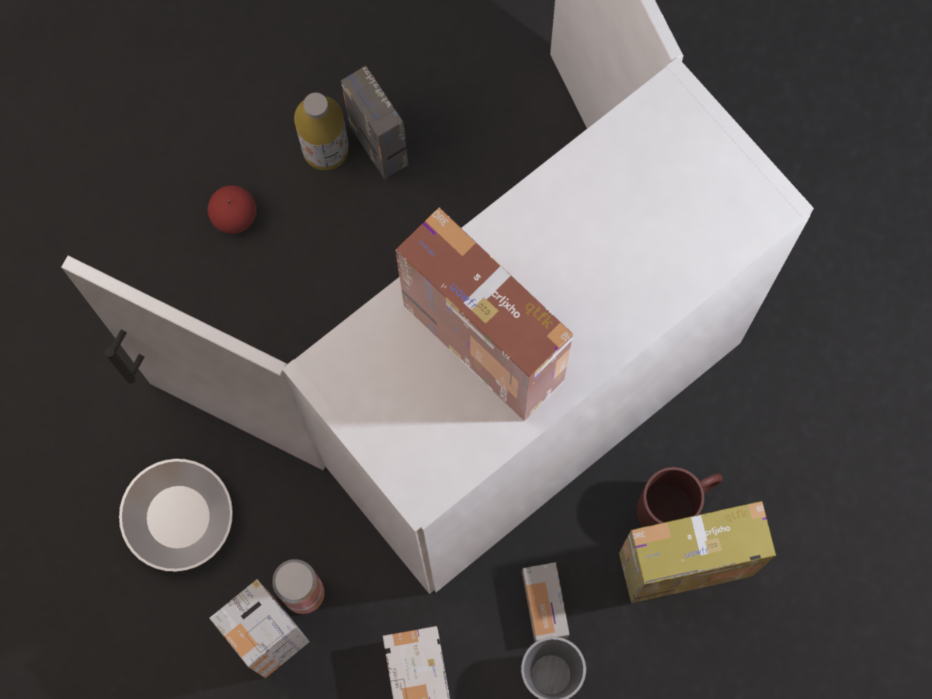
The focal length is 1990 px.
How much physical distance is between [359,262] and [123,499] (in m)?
0.43

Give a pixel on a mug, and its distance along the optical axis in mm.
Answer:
(672, 496), 2541 mm

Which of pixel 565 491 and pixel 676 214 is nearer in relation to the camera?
pixel 676 214

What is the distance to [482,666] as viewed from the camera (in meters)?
2.50

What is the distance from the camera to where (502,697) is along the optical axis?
2488 mm

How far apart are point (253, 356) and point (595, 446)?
56.2 centimetres

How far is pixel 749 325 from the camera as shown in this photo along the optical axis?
2.49 metres

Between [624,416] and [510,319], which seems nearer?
[510,319]

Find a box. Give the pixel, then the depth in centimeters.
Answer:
(259, 629), 231.6 centimeters

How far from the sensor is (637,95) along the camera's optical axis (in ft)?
6.80

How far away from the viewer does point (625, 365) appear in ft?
6.58

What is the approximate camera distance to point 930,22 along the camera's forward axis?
2.69 metres

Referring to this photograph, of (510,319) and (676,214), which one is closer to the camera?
(510,319)

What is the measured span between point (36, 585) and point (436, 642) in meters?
0.52

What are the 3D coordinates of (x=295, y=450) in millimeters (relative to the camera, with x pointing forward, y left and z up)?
(2498, 214, -126)

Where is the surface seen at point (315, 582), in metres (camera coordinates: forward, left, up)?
(2.392, 0.181, -0.280)

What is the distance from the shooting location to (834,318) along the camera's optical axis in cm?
259.7

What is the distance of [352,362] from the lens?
200.8 centimetres

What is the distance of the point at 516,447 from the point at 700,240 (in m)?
0.29
